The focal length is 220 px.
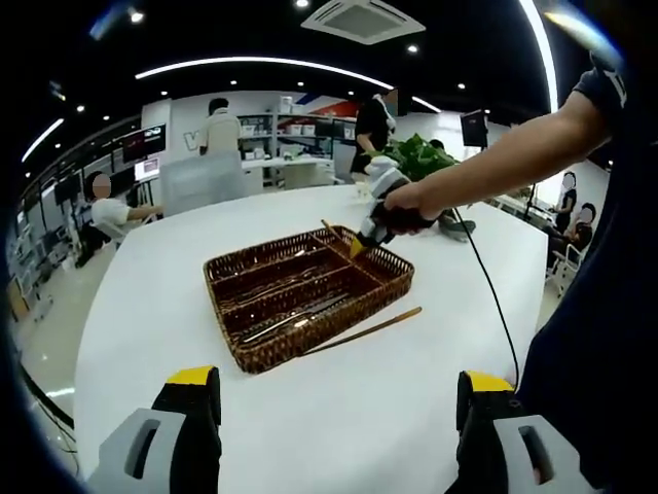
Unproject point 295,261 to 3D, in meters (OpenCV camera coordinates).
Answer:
(-0.091, -0.005, 0.432)

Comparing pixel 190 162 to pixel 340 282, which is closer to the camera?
pixel 340 282

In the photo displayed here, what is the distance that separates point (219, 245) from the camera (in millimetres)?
537

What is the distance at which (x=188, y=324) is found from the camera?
0.295 metres

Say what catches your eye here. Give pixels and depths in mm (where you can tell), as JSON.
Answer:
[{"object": "white table", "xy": [360, 413], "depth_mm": 213}, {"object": "potted green plant", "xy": [424, 159], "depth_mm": 572}, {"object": "brown wicker tray", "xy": [239, 355], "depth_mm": 221}, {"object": "black cable", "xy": [495, 298]}]

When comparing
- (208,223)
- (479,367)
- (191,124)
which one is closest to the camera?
(479,367)

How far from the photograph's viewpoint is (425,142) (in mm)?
627

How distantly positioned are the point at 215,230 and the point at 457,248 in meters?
0.779

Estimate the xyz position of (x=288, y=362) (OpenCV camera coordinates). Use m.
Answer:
(-0.071, 0.134, 0.269)

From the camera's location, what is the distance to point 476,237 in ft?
2.376

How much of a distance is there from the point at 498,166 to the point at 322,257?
374mm

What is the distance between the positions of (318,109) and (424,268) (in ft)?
14.070

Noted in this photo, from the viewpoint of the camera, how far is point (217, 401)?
76 millimetres

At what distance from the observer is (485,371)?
0.831 ft

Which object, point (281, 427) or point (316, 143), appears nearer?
point (281, 427)

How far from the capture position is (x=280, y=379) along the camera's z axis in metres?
0.246

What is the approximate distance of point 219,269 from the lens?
0.394m

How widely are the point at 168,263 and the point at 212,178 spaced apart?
648mm
